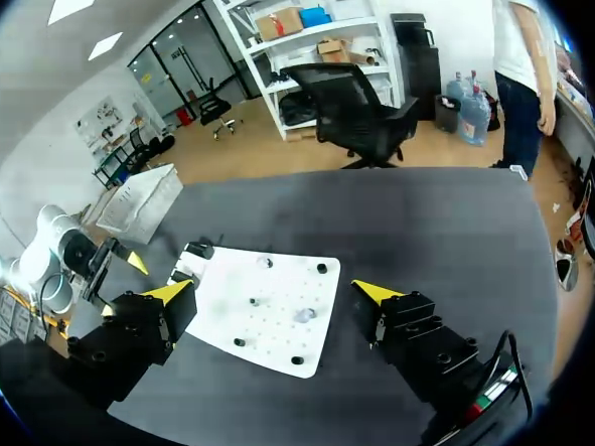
Question: Relative to the camera, is the spot at pixel (x=139, y=94) nearer than the spot at pixel (x=381, y=225)? (Y/N)
Answer: N

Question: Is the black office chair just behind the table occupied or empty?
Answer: Empty

Question: When you look at this picture and think about how far things are from the camera, which would you say is nearer, the spot at pixel (x=312, y=129) or the board at pixel (x=271, y=317)?
Answer: board at pixel (x=271, y=317)

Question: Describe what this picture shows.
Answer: Black grippers with yellow tips reach over a dark grey table holding a white board with small pegs, in a room with office chairs, a white shelf and a person standing at the right.

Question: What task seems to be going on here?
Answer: A robot with grippers seems to be handling small pegs on a white board with holes.

